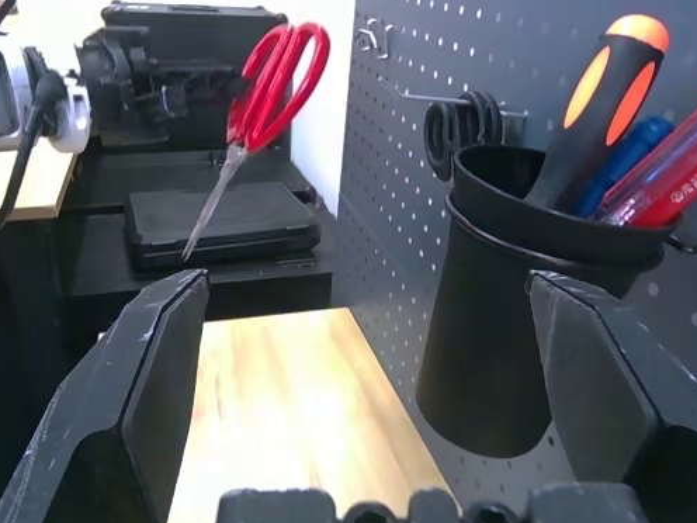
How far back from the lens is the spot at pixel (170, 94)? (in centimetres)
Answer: 28.6
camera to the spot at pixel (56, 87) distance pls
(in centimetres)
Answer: 26.8
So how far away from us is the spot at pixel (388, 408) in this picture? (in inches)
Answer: 21.5
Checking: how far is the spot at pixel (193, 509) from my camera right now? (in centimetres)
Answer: 42.4
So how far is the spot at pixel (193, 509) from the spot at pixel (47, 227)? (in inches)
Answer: 15.2
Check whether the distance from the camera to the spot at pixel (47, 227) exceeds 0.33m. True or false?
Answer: true
